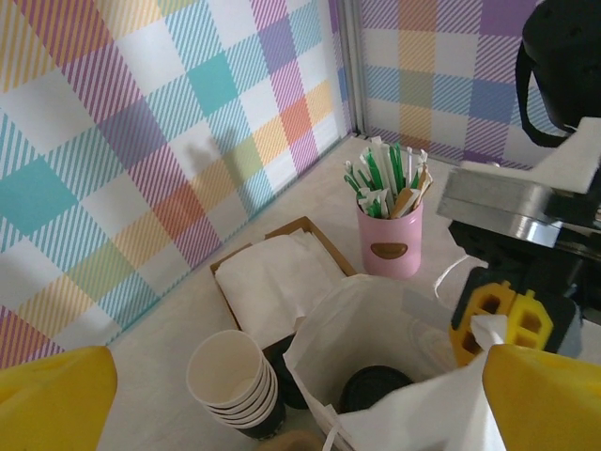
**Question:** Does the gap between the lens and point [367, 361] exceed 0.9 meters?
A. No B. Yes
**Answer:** A

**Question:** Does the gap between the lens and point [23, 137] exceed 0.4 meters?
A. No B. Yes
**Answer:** B

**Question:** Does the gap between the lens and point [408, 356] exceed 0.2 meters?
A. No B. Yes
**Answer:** B

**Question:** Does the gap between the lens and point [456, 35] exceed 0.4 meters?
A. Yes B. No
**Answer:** A

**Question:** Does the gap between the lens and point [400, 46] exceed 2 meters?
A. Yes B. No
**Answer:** B

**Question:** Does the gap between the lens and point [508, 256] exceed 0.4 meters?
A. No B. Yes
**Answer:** A

